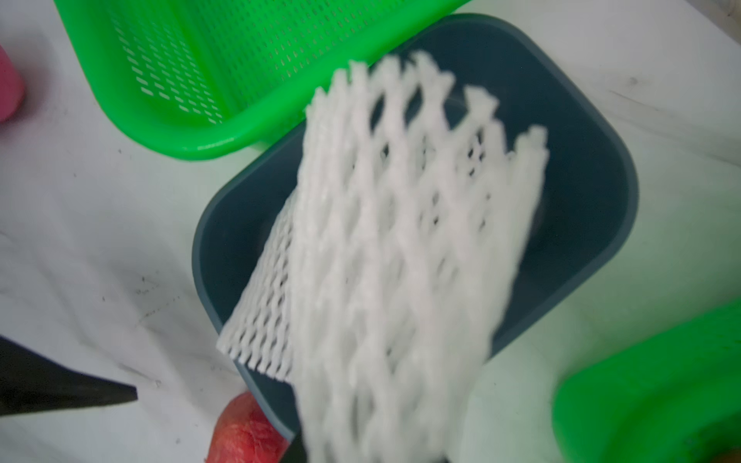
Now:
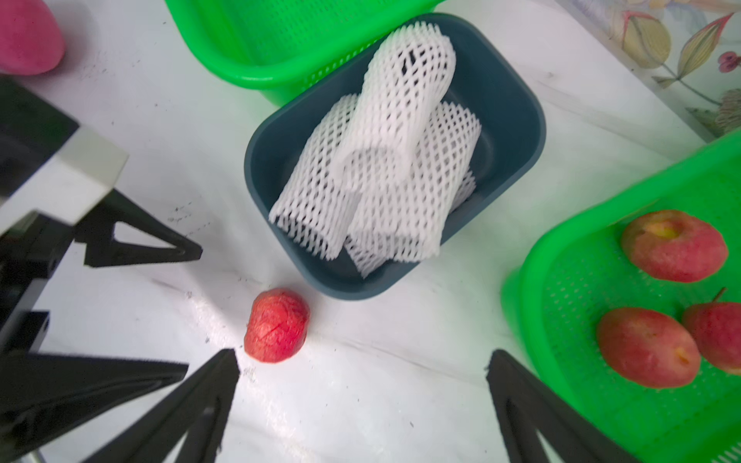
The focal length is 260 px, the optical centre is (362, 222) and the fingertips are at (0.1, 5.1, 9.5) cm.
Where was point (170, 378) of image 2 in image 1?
out of view
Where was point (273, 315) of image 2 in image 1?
[235, 453]
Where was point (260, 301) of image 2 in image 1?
[221, 430]
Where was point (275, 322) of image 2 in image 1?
[237, 461]
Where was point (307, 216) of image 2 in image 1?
[263, 359]
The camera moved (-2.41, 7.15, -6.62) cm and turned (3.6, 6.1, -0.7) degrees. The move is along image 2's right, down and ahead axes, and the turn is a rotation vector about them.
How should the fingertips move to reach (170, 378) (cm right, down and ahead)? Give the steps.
Match in image 1: out of view, so can't triangulate
Depth by eye: about 14.7 cm
Right of the camera: about -10.9 cm
Down from the camera: about 8.3 cm
Offset = (right, down, depth) - fingertips = (-10.9, 8.3, 14.7) - (0.1, 5.1, 9.5) = (-11.0, 3.2, 5.2) cm
Between the fingers? no
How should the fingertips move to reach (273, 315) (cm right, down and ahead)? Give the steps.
Match in image 1: (235, 453)
Lens distortion: small
With the camera's turn undone = (235, 453) rotated by (-3.6, -6.1, 0.7) degrees = (186, 499)
Parallax in y = 499 - 315 = 184 px
Pixels from centre = 499 - 222 = 277 px
Depth = (focal length * move down - pixels from centre * move ahead) / parallax = (260 * 7.15 - 277 * (-6.62)) / 184 = (1859 - (-1833.74)) / 184 = 3692.74 / 184 = 20.1 cm
Right of the camera: about -6.9 cm
Down from the camera: about 6.7 cm
Offset = (right, down, depth) - fingertips = (-6.9, 6.7, 20.1) - (0.1, 5.1, 9.5) = (-7.0, 1.6, 10.6) cm
Between the fingers? no
